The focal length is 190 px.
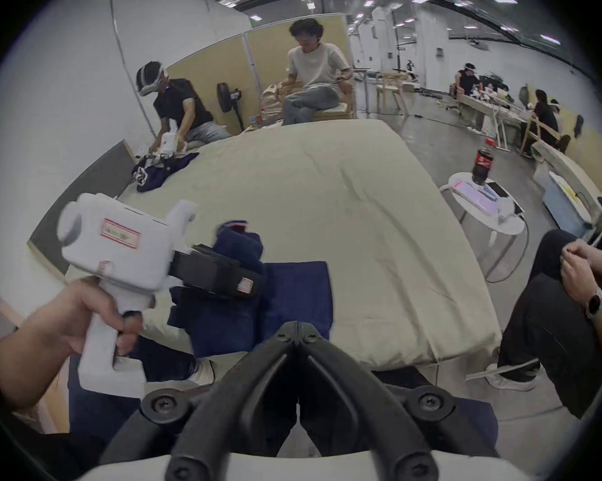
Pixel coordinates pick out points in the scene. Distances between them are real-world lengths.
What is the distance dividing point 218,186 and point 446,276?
72.9cm

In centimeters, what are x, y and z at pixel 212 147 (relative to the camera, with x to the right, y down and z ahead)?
(-55.9, -59.5, 106.2)

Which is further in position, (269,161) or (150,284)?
(269,161)

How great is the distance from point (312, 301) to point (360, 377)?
0.815ft

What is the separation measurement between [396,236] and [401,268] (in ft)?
0.252

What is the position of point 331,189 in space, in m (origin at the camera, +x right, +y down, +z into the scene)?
(0.083, -0.140, 0.512)

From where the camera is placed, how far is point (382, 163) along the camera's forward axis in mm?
570

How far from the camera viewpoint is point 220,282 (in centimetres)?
20.3

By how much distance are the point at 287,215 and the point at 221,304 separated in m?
0.278

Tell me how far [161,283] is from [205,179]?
0.716 m

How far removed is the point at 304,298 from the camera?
0.308m

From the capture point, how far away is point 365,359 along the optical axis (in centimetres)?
24.4

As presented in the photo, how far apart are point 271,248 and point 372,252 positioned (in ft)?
0.688

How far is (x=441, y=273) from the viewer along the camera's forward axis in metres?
0.296

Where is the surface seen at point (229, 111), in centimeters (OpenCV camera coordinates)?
(-77.6, -142.7, 172.4)

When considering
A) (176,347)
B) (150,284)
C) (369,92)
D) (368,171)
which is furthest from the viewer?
(369,92)

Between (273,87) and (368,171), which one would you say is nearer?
(368,171)

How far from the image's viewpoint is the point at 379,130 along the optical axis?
799mm

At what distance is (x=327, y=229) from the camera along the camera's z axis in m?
0.416

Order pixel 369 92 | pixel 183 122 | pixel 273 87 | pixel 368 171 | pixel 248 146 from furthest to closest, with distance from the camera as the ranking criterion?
pixel 369 92 → pixel 273 87 → pixel 183 122 → pixel 248 146 → pixel 368 171

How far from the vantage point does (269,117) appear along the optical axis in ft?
5.493

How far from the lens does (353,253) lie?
0.365 meters

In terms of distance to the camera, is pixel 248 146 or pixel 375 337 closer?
pixel 375 337
